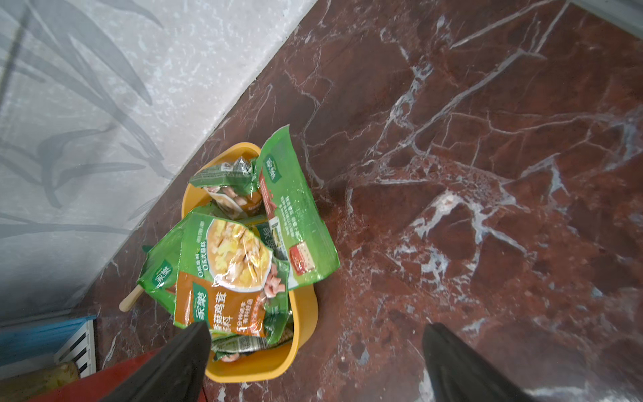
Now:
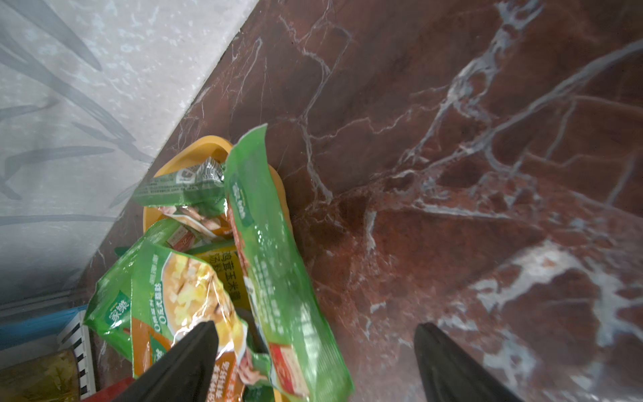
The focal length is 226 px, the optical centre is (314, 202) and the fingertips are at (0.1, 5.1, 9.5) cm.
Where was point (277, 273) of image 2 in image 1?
[296, 200]
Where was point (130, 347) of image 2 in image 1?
[172, 300]
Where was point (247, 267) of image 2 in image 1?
[274, 209]
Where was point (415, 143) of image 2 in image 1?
[374, 144]
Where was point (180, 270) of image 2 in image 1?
[220, 231]
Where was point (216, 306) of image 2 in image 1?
[244, 256]
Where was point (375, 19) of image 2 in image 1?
[347, 74]
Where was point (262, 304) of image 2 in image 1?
[285, 224]
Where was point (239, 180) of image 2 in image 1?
[271, 156]
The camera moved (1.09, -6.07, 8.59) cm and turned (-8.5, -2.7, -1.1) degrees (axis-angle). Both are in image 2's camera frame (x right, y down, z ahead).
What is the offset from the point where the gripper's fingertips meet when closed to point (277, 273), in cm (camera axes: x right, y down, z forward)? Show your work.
In image 1: (296, 200)
Lens distortion: small
Without the rotation = (296, 200) rotated by (8.5, 2.7, 1.1) degrees = (307, 166)
Shift in y = 166 - 273 = -107 px
Pixels from centre = 166 - 202 = -36 px
Depth = (focal length * move down - pixels from centre * move ahead) / shift = (226 * (-6.07) - (-36) * 8.59) / (-107) = (-1371.82 - (-309.24)) / (-107) = -1062.58 / (-107) = 9.9 cm
Right of the camera: about -1.6 cm
Down from the camera: about 2.9 cm
Offset = (right, down, depth) - fingertips = (-1.6, 2.9, 9.9) - (0.1, 5.1, 9.5) = (-1.7, -2.2, 0.4) cm
Between the fingers? maybe
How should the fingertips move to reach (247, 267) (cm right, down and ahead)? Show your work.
In image 1: (274, 209)
Lens distortion: small
Without the rotation = (274, 209) rotated by (8.5, 2.7, 1.1) degrees = (285, 175)
Shift in y = 175 - 267 = -92 px
Pixels from centre = 175 - 202 = -27 px
Depth = (focal length * move down - pixels from centre * move ahead) / shift = (226 * (-6.07) - (-27) * 8.59) / (-92) = (-1371.82 - (-231.93)) / (-92) = -1139.89 / (-92) = 12.4 cm
Right of the camera: about -3.7 cm
Down from the camera: about 3.3 cm
Offset = (right, down, depth) - fingertips = (-3.7, 3.3, 12.4) - (0.1, 5.1, 9.5) = (-3.8, -1.8, 2.9) cm
Between the fingers? no
